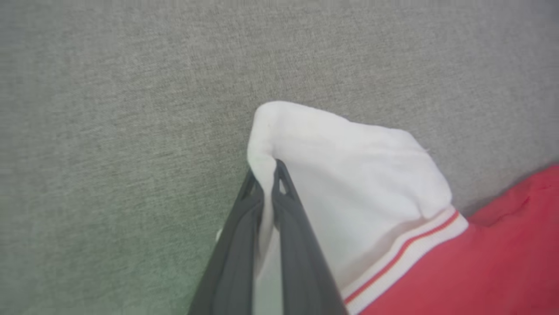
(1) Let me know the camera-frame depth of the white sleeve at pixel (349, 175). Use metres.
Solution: 0.112m
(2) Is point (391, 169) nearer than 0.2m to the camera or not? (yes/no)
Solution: yes
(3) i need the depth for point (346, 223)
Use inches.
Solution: 4.4in
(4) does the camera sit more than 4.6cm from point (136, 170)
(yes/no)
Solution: yes
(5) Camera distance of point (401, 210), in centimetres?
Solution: 11.5cm
